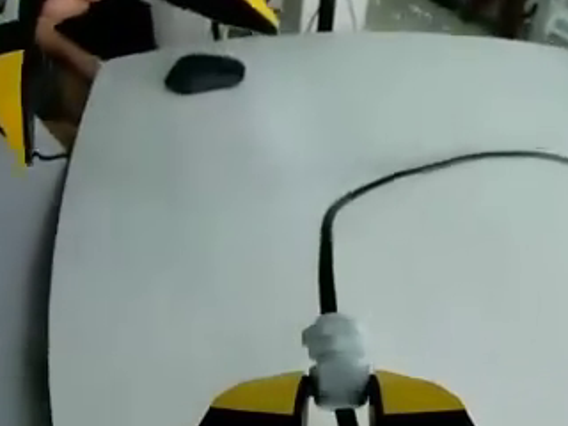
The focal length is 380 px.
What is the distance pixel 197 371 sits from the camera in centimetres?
21.5

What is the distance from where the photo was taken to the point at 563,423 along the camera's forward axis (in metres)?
0.175

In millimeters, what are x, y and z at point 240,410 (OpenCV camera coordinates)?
(-12, 50, 85)

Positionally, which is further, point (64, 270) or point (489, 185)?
point (489, 185)

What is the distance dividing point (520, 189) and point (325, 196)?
20.9 cm

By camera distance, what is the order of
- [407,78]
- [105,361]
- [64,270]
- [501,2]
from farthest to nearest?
1. [501,2]
2. [407,78]
3. [64,270]
4. [105,361]

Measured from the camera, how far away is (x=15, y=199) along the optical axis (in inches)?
10.56

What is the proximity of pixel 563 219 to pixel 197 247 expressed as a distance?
349 millimetres

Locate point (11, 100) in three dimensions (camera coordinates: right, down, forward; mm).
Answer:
(-142, -55, 151)

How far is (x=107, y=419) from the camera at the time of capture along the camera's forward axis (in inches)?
7.35

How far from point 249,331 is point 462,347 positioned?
14.4 centimetres

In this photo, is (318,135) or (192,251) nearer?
(192,251)

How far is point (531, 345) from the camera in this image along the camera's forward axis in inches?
8.69

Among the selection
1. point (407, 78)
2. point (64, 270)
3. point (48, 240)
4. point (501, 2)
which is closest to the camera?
point (64, 270)

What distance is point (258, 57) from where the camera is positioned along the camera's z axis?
51.0cm

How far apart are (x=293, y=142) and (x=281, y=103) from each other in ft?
0.254

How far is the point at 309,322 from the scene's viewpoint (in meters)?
0.241

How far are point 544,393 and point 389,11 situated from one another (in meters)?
3.585

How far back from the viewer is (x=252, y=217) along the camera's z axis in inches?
11.92

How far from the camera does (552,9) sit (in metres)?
1.963

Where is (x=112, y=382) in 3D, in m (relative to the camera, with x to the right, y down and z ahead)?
(-0.110, 0.107, 0.204)

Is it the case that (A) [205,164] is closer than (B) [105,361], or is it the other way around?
(B) [105,361]

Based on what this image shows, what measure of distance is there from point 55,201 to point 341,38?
0.496 m
